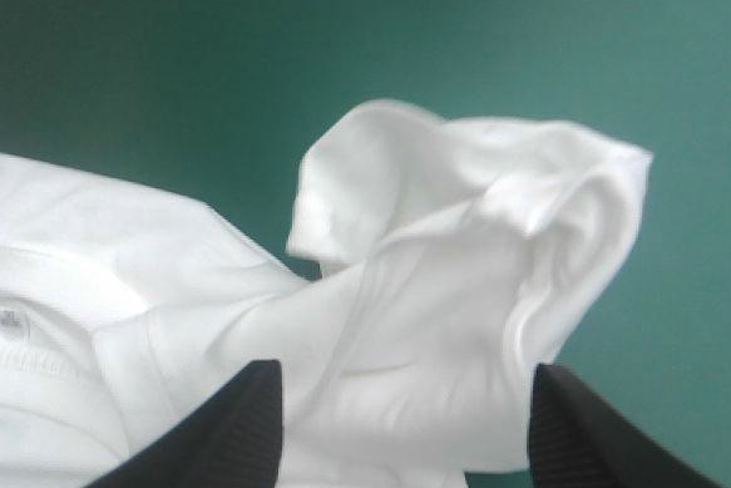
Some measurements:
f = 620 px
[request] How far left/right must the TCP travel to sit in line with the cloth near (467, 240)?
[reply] right by 2.3 cm
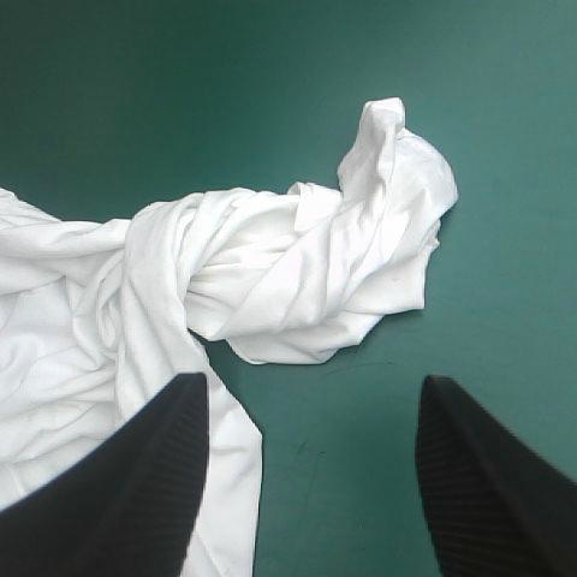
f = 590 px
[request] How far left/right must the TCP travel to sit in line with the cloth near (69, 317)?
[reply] left by 13.2 cm
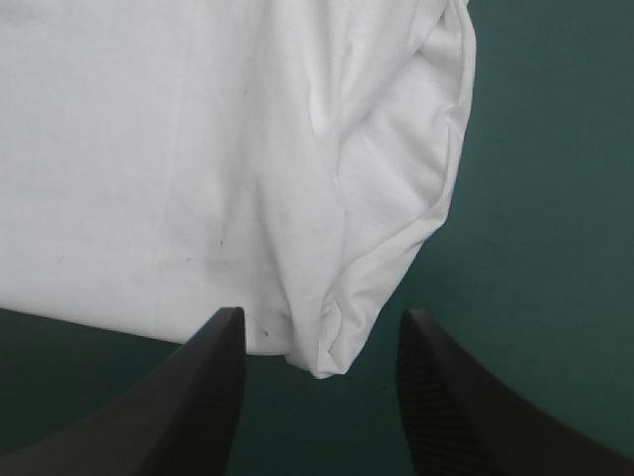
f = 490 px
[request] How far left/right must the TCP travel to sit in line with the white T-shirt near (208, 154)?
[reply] left by 6.1 cm
